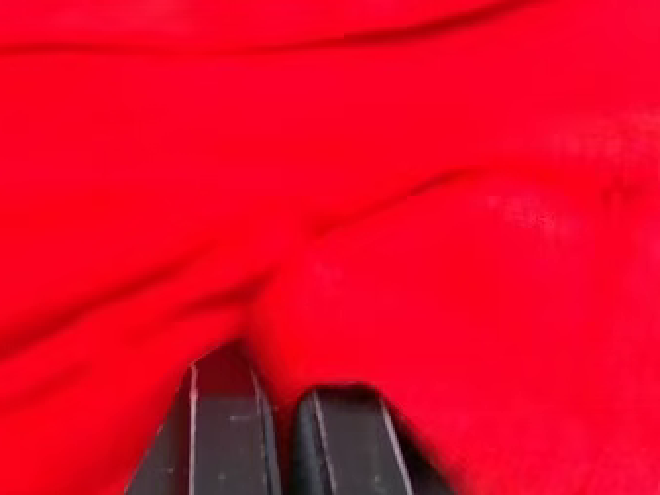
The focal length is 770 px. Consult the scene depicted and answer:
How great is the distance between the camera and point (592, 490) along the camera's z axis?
0.283 feet

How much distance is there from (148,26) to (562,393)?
0.216 ft

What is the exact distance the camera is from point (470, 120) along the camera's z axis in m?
0.103

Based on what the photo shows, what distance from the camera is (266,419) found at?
0.232ft

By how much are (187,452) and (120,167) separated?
0.040 m

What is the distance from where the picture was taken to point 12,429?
84 millimetres

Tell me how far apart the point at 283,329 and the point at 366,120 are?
32 mm

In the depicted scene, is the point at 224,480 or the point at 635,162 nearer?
the point at 224,480

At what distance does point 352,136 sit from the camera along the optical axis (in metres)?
0.100

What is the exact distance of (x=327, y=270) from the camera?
8.9 cm

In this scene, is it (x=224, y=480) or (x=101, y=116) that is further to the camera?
(x=101, y=116)

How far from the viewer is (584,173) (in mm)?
100

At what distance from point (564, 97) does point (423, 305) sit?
38mm

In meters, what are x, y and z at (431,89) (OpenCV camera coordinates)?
(0.013, -0.020, 0.104)

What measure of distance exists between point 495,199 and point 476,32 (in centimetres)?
2.7

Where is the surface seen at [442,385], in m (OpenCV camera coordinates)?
(0.011, 0.014, 0.080)

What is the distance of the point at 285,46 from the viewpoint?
102 millimetres

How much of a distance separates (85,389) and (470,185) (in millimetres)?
53

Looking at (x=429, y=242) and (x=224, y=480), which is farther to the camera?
(x=429, y=242)

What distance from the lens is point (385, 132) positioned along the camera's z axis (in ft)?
0.329

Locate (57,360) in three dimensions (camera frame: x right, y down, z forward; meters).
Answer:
(-0.032, 0.013, 0.087)
